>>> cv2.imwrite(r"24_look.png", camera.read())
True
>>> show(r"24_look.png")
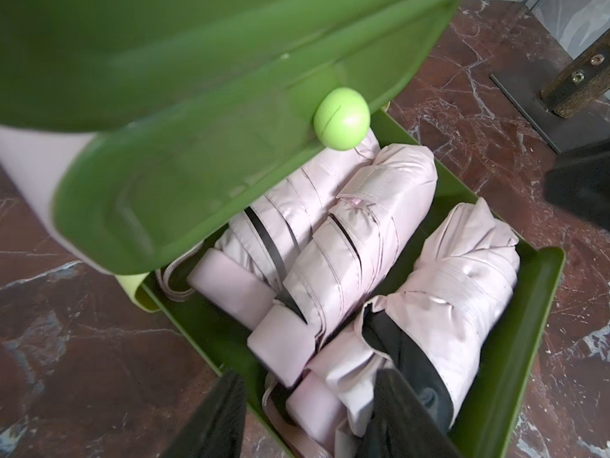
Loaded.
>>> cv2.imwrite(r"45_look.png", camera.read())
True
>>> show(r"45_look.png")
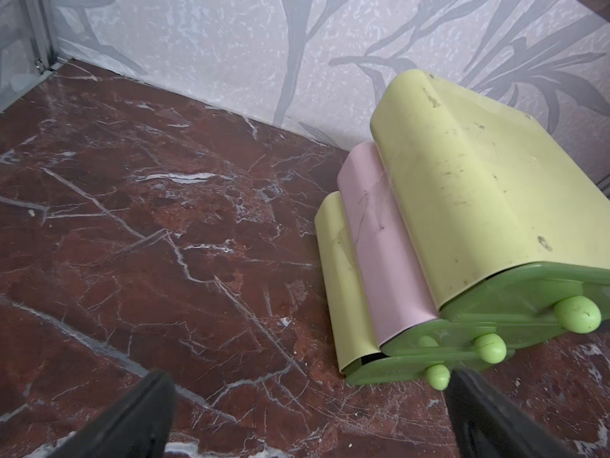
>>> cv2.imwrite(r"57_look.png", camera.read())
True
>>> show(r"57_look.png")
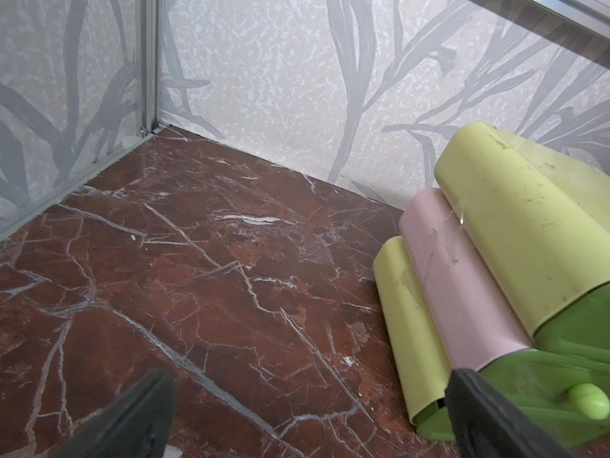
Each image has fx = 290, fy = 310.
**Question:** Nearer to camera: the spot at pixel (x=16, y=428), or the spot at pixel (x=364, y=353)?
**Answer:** the spot at pixel (x=16, y=428)

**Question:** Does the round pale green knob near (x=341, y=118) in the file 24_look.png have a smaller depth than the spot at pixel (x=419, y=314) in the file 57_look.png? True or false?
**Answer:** true

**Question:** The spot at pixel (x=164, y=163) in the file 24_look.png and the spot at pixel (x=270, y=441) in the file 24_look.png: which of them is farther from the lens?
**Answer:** the spot at pixel (x=270, y=441) in the file 24_look.png

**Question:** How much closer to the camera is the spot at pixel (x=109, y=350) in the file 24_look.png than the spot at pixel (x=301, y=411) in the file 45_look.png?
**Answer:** 10.9 centimetres

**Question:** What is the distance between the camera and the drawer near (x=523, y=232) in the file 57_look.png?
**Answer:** 19.8 centimetres

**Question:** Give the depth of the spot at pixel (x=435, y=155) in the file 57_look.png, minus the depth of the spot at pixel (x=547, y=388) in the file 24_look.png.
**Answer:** 36.7 centimetres

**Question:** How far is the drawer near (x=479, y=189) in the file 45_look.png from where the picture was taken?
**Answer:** 17.7 centimetres

